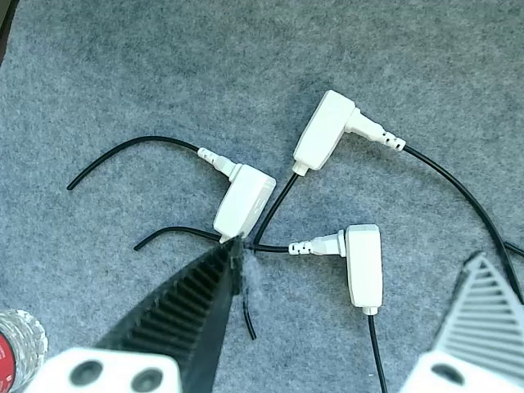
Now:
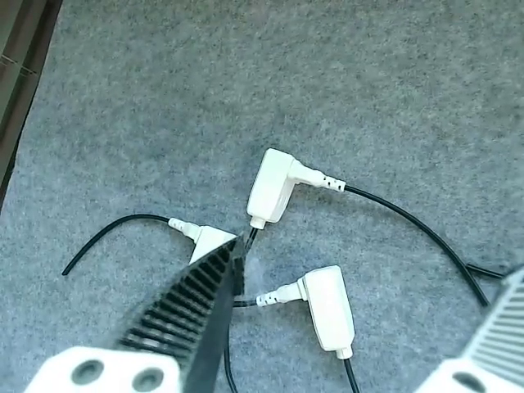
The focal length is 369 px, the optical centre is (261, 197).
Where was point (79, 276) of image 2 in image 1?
[87, 193]
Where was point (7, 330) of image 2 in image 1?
[1, 238]
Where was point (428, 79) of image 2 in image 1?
[514, 39]
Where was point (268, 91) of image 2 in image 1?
[329, 17]
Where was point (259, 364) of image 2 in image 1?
[277, 306]
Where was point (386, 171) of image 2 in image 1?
[445, 135]
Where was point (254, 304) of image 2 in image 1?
[284, 251]
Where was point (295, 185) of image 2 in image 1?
[345, 133]
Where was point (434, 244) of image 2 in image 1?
[477, 218]
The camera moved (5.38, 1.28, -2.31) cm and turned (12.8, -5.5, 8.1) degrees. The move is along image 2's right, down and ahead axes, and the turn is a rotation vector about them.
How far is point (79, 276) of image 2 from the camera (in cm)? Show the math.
Same point in image 1: (87, 193)
Lens distortion: small
Corrected for the turn = (87, 193) rotated by (-12.8, 5.5, -8.1) degrees = (131, 297)
Parallax in x = 131 - 79 = 52 px
Pixels from centre = 131 - 261 = -130 px
Depth = (focal length * move right - pixels from centre * move ahead) / parallax = (369 * 5.38 - (-130) * (-2.31)) / 52 = (1985.22 - 300.3) / 52 = 1684.92 / 52 = 32.4 cm
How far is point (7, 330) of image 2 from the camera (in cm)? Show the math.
Same point in image 1: (1, 238)
Lens distortion: small
Corrected for the turn = (1, 238) rotated by (-12.8, 5.5, -8.1) degrees = (51, 354)
Parallax in x = 51 - 7 = 44 px
Pixels from centre = 51 - 261 = -210 px
Depth = (focal length * move right - pixels from centre * move ahead) / parallax = (369 * 5.38 - (-210) * (-2.31)) / 44 = (1985.22 - 485.1) / 44 = 1500.12 / 44 = 34.1 cm
